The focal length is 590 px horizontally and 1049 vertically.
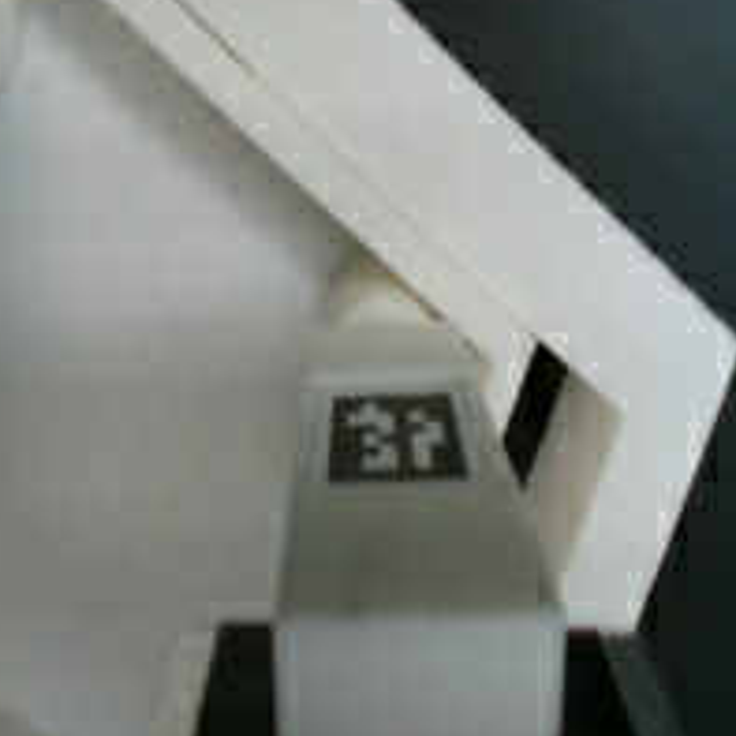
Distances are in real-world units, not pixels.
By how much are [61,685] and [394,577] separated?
151 mm

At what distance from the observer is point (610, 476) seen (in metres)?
0.138

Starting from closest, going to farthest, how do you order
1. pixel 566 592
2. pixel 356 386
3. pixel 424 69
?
pixel 356 386, pixel 424 69, pixel 566 592

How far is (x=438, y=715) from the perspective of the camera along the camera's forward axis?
0.065m

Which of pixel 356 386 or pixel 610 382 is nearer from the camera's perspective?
pixel 356 386

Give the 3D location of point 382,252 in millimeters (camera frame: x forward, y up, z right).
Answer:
(129, 14, 3)

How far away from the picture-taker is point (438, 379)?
9.7 cm

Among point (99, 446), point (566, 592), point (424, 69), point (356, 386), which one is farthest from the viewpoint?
point (99, 446)

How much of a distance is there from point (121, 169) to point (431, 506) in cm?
11.2

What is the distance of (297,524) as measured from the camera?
7.3 centimetres

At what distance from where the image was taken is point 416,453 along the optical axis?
0.083m

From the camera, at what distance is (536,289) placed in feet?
0.427

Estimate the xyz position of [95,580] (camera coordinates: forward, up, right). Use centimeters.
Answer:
(17.2, -3.5, -7.9)

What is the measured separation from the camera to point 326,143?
0.407ft

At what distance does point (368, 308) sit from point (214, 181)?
0.047 m

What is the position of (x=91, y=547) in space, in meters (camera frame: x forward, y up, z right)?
(0.170, -0.029, -0.079)

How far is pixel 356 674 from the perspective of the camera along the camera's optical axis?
2.53 inches

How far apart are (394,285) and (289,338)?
0.122 ft

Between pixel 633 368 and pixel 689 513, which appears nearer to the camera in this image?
pixel 633 368

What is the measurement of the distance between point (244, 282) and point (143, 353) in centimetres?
3.0

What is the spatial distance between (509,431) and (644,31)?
0.222 feet

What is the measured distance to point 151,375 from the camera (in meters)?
0.162

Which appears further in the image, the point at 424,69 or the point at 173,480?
the point at 173,480
